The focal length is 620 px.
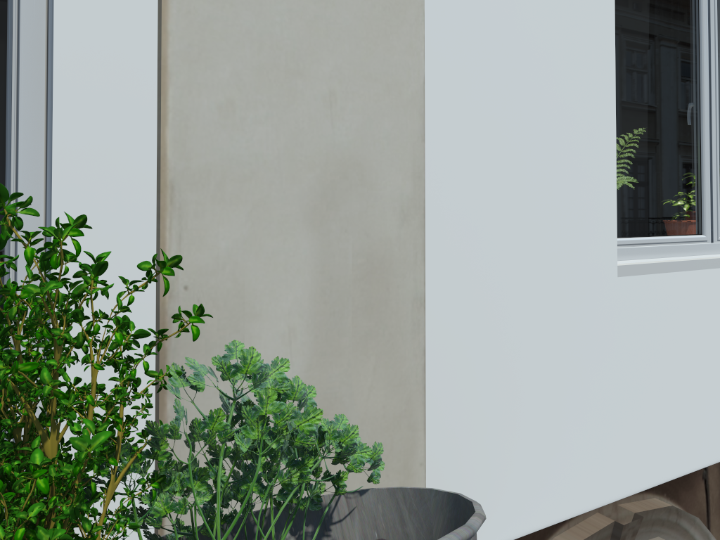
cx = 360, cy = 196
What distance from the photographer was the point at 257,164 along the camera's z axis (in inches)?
51.6

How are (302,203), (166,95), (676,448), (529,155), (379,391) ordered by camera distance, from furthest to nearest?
(676,448) > (529,155) > (379,391) > (302,203) > (166,95)

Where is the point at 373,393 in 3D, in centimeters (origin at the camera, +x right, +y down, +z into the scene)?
(3, 46, 145)

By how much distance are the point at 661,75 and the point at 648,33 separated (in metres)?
0.17

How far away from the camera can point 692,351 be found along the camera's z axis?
2266mm

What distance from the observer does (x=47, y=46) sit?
132 cm

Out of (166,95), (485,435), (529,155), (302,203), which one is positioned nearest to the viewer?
(166,95)

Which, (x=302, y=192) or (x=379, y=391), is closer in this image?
(x=302, y=192)

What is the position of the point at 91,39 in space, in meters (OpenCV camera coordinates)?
(-0.53, -0.31, 1.23)

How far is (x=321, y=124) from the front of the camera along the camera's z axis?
139 cm

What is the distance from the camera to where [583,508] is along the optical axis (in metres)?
1.95

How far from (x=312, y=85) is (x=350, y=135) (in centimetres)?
14

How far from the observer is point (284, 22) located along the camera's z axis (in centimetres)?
135

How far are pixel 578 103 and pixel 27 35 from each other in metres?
1.55

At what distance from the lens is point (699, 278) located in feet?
7.54

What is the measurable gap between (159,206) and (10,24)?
96cm

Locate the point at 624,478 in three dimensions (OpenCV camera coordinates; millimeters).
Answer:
(877, 936, 2052)

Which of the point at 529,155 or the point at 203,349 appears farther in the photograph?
the point at 529,155

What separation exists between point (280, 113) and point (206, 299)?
42 cm

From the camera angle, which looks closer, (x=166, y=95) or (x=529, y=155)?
(x=166, y=95)

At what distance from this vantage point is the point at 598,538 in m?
1.89

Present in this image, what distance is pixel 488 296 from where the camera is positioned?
1758 millimetres

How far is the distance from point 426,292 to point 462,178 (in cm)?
33
